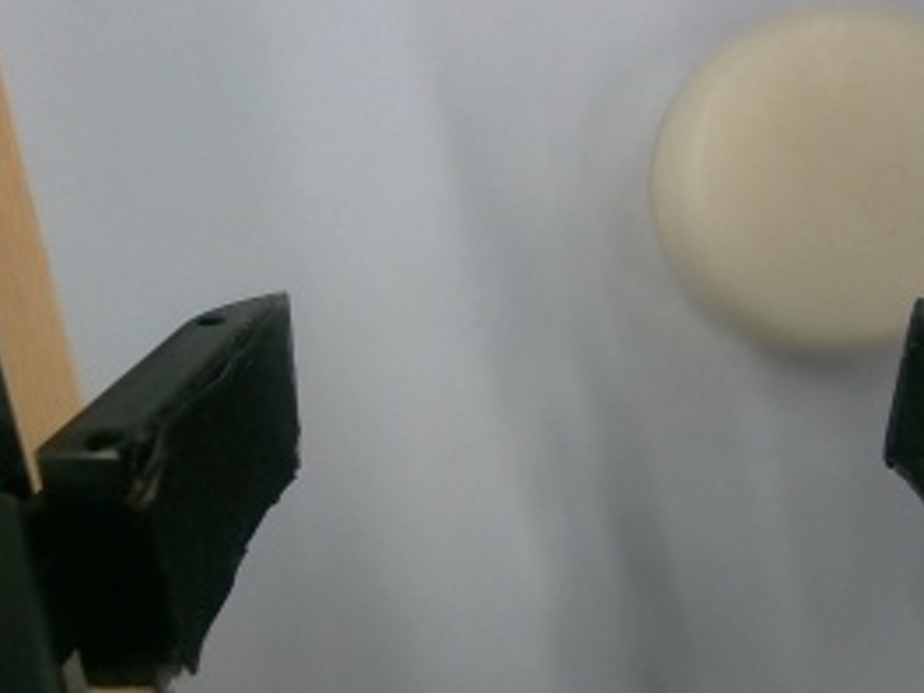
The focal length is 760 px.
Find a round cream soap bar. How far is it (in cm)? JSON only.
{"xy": [834, 173], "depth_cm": 13.5}
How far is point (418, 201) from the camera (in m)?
0.18
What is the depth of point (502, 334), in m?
0.18
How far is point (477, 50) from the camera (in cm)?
17.4
